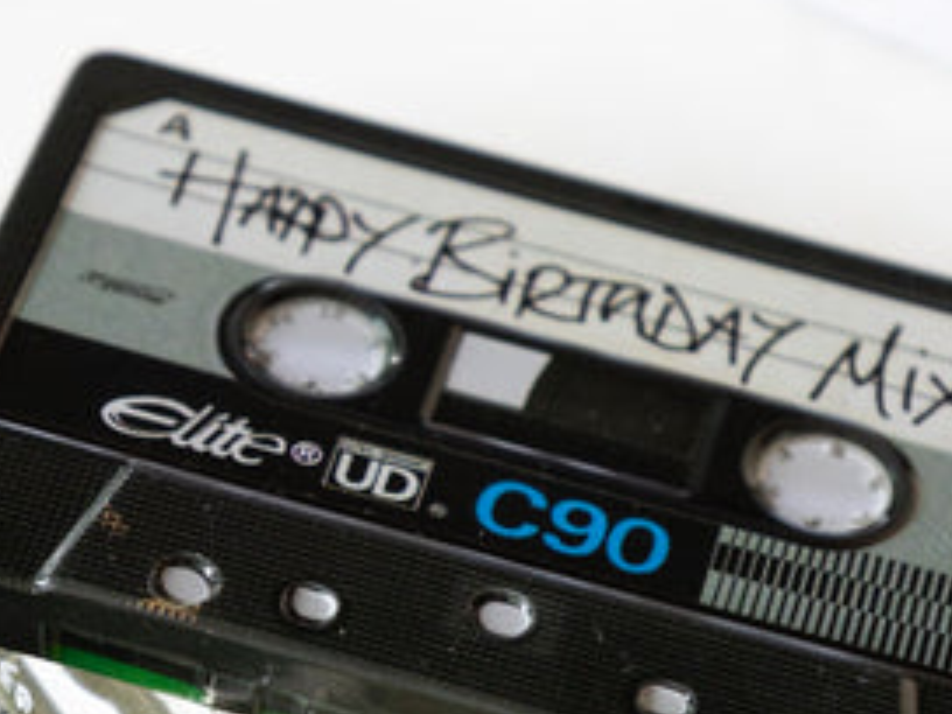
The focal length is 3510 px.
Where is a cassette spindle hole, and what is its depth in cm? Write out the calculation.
Pixel: (820, 481)
Edge pixels: (747, 456), (894, 509)
Size in the image = √((894 − 747)² + (509 − 456)²) = 156 px
Real size ≈ 1.3 cm
Distance = focal length × real size ÷ size in the image = 3510 × 1.3 ÷ 156 = 29.2 cm
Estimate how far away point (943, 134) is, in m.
0.35
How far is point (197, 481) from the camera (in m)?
0.28
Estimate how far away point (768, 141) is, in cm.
35.4
